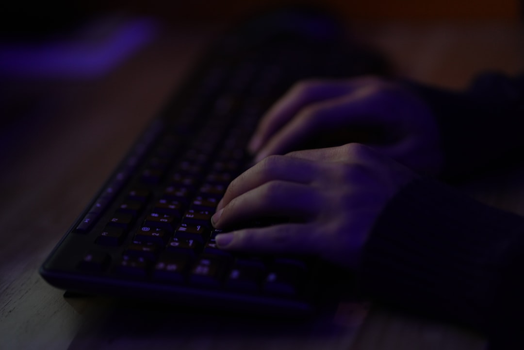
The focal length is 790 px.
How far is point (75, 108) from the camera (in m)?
0.923
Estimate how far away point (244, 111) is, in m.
0.799
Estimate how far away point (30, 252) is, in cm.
65.7
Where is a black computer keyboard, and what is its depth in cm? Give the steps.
Location: (195, 178)
Edges: (129, 296), (313, 15)
Apparent size = √((313 - 129)² + (296 - 15)²) = 336 px
True size ≈ 27.0 cm
Distance from the camera = focal length · true size / apparent size = 790 · 27.0 / 336 = 63.5 cm
